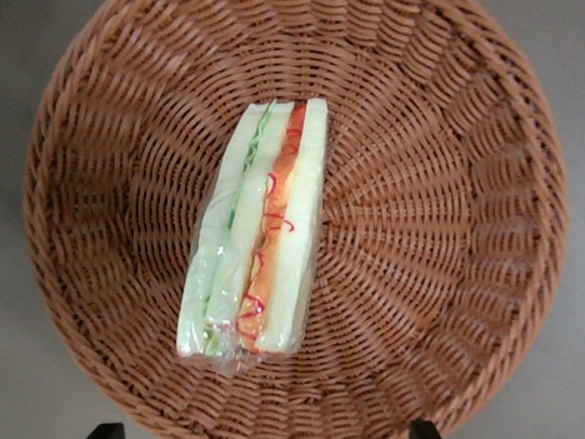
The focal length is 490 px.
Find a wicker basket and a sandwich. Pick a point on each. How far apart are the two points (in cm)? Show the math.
Wicker basket: at (451, 214), depth ~ 29.3 cm
Sandwich: at (255, 232), depth ~ 22.1 cm
Difference across the image ~ 10.9 cm
Depth difference = 29.3 - 22.1 = 7.2 cm
Distance = sqrt(difference across the image**2 + depth difference**2) = sqrt(10.9**2 + 7.2**2) = 13.1 cm
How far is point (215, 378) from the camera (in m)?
0.316
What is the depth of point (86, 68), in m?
0.250
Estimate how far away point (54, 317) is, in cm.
27.9
